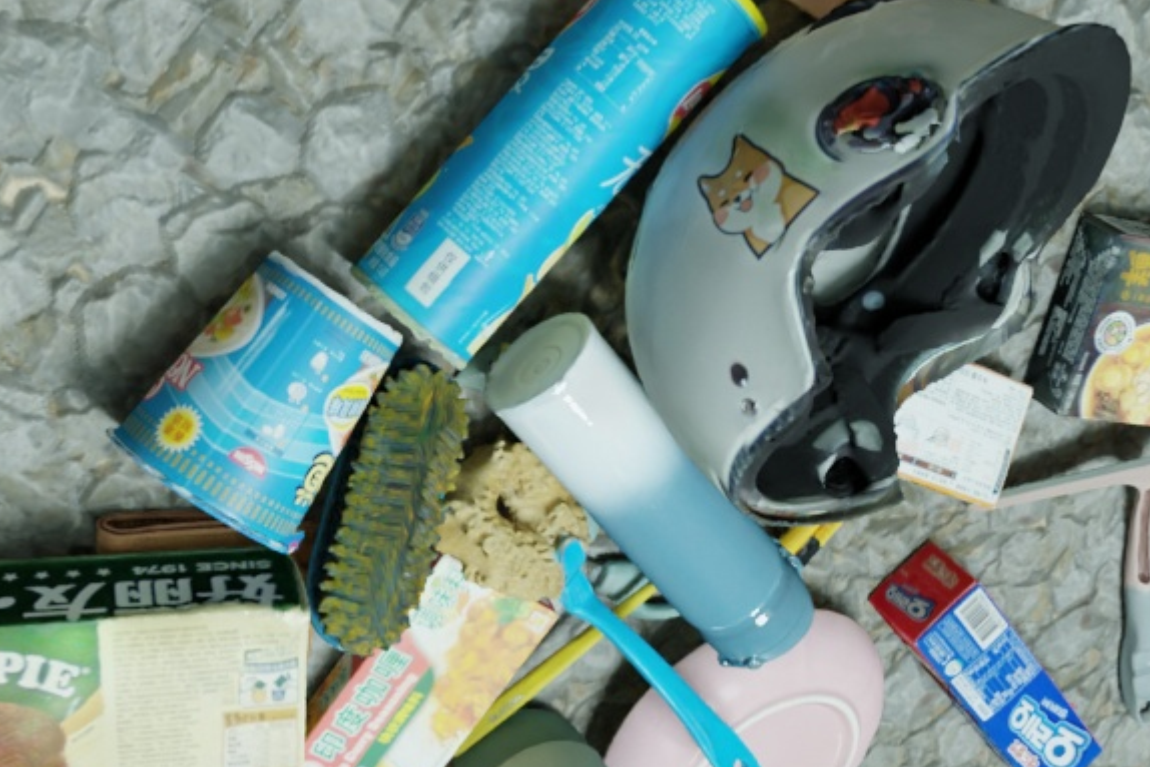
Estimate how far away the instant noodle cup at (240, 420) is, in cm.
82.2
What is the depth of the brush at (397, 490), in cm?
87.7
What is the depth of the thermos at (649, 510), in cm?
92.7
